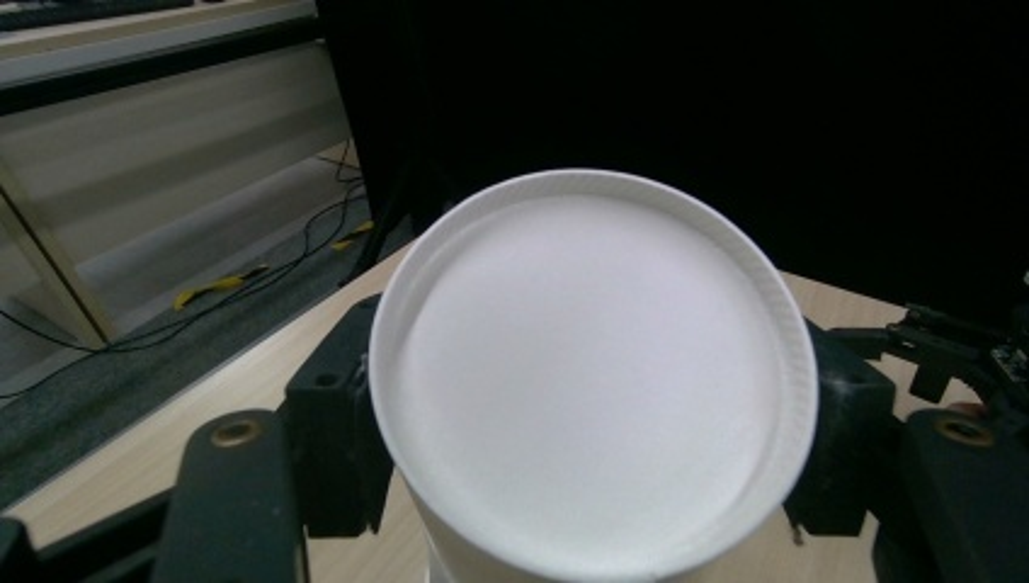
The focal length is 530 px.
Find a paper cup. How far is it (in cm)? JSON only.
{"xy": [595, 380], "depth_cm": 7.7}
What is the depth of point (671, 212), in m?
0.09
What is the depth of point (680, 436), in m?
0.07
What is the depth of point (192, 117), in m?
1.41
